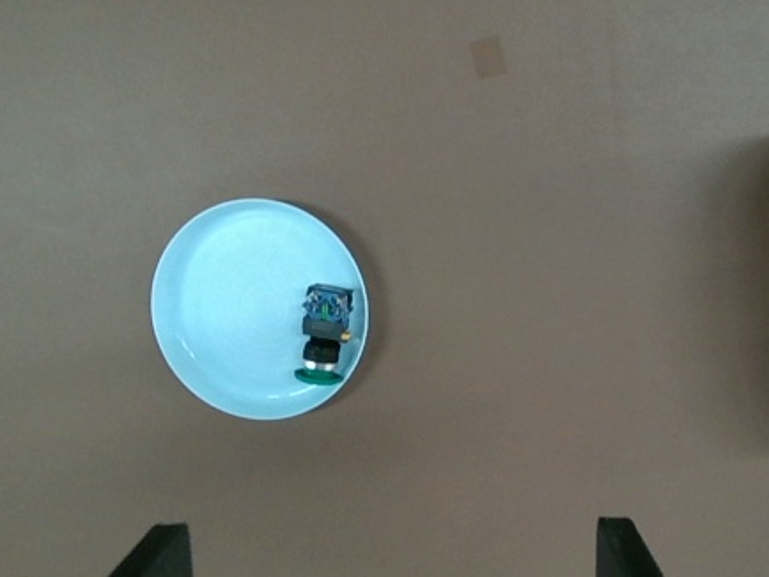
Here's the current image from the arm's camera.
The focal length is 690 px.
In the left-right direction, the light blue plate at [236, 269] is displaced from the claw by 16 centimetres to the left.
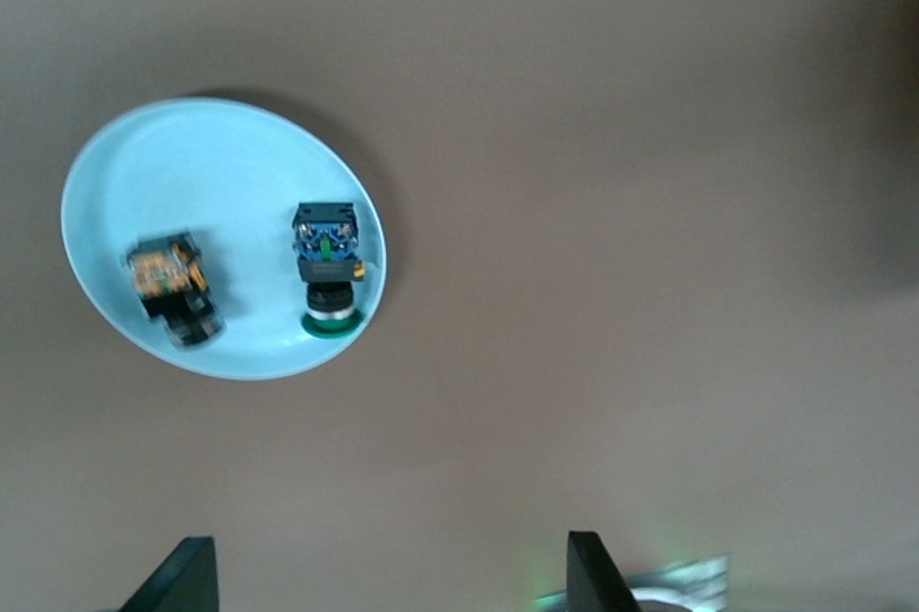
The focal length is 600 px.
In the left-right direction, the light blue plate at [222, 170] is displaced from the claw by 11 centimetres to the left.
